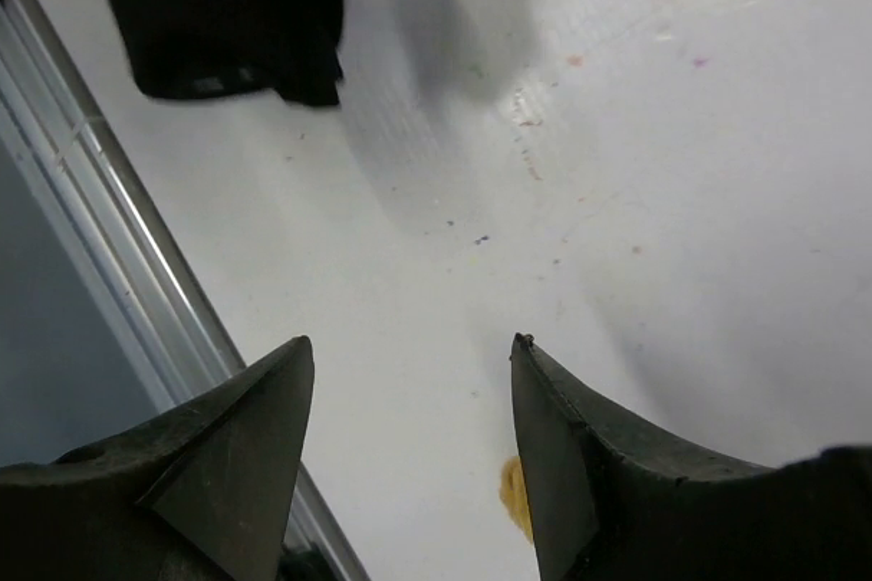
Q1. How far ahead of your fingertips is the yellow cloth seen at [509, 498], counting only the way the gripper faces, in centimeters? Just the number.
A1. 1

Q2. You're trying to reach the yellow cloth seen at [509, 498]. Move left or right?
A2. right

